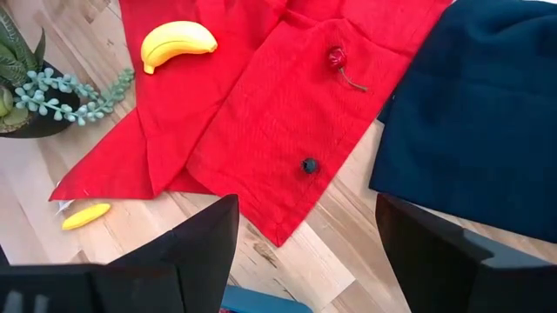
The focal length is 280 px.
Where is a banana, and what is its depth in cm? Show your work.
Position in the image: (180, 37)
Opposite edges: (141, 55), (208, 30)
Size in the image = √((208 - 141)² + (55 - 30)²) = 72 px
Physical size ≈ 8.4 cm
Depth = focal length × physical size / size in the image = 280 × 8.4 / 72 = 32.7 cm
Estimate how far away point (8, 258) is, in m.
0.348
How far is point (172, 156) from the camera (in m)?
0.308
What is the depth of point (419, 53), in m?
0.268
